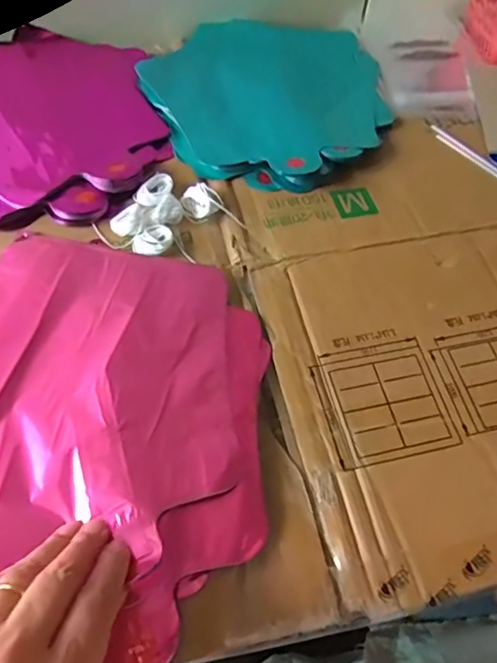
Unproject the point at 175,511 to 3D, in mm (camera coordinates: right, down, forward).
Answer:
(-41, 100, 296)

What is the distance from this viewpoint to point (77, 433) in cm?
31.9

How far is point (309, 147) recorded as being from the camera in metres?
0.462

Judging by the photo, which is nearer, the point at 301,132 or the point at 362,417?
the point at 362,417

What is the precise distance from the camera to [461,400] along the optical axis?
35.9 centimetres

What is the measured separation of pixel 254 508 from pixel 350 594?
0.071 m

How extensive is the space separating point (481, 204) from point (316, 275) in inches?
6.71

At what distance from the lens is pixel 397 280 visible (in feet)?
1.333

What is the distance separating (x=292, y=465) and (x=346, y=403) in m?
0.056

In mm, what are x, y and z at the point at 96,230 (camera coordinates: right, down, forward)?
(-121, -80, 421)

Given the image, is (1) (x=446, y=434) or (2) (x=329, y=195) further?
(2) (x=329, y=195)

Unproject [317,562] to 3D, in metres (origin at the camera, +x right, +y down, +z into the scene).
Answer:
(0.039, 0.132, 0.304)

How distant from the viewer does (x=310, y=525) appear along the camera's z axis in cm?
31.5

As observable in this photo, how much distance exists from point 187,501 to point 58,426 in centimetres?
9.3

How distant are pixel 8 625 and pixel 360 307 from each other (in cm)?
28.6

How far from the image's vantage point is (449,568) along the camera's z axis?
306 mm

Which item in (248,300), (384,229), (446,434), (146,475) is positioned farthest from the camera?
(384,229)

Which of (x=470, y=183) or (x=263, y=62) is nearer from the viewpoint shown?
(x=470, y=183)

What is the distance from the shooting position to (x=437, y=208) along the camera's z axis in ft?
1.461

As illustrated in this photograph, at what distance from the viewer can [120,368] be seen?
0.343 m

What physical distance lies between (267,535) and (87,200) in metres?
0.289

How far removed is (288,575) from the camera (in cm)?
29.7

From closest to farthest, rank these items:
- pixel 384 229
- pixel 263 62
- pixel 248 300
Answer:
pixel 248 300 → pixel 384 229 → pixel 263 62
